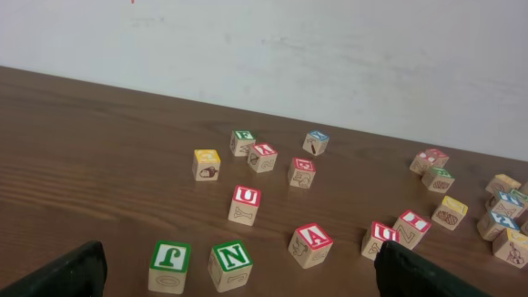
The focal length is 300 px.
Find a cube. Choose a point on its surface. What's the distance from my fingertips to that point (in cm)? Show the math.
Where the fingertips would meet: at (235, 258), depth ≈ 9.5 cm
Cube: at (168, 266), depth ≈ 24.0 cm
Ahead = object depth - fingertip depth = 24.0 - 9.5 = 14.5 cm
Right of the fingertips ≈ -5.6 cm
Down from the fingertips ≈ 5.8 cm
Straight-line distance = √(ahead² + right² + down²) = √(14.5² + (-5.6)² + 5.8²) = 16.6 cm
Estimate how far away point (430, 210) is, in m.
0.431
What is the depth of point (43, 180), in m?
0.336
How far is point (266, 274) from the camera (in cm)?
28.7
